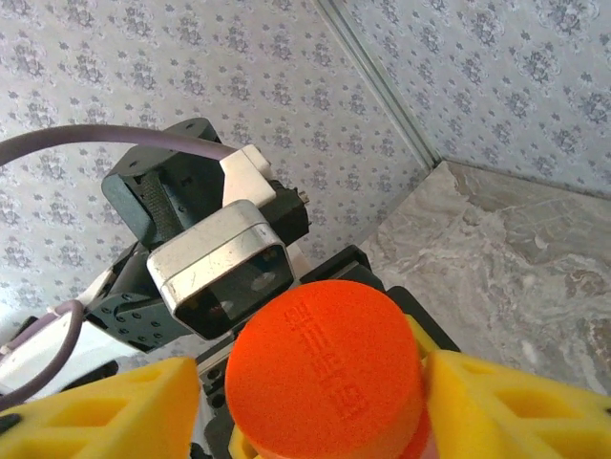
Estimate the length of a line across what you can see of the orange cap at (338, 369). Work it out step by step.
True span ≈ 4.9 cm
Edges: (226, 369), (420, 369)
Span in the image = 420 - 226 = 194 px
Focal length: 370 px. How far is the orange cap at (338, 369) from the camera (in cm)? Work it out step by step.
Depth = focal length · true span / span in the image = 370 · 4.9 / 194 = 9.3 cm
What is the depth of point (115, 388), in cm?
7.3
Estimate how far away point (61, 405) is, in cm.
6.7
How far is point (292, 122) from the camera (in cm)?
79.0
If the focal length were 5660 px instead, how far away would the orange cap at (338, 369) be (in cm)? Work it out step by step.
Depth = focal length · true span / span in the image = 5660 · 4.9 / 194 = 143.0 cm
